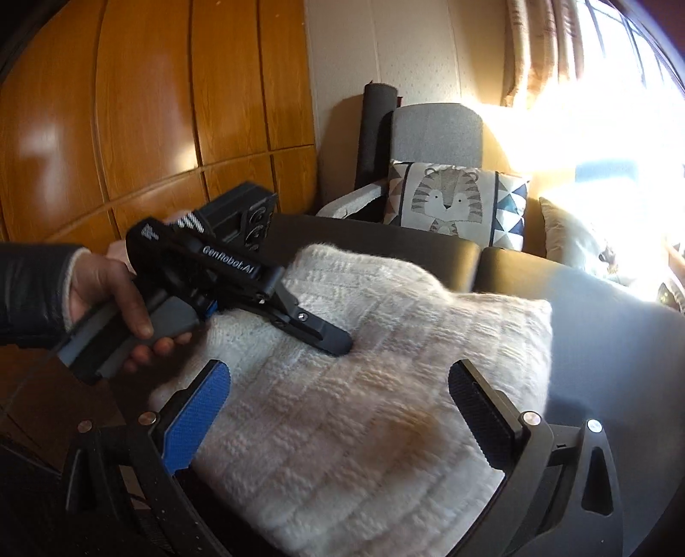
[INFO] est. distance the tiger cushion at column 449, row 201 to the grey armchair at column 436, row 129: 33.3 cm.
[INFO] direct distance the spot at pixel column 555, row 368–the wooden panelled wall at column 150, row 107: 113.8 cm.
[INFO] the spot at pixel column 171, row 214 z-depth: 76.8 cm.
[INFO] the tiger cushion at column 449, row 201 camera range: 79.6 cm.
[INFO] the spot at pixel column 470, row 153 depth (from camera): 79.9 cm.
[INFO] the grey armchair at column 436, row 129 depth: 84.5 cm.
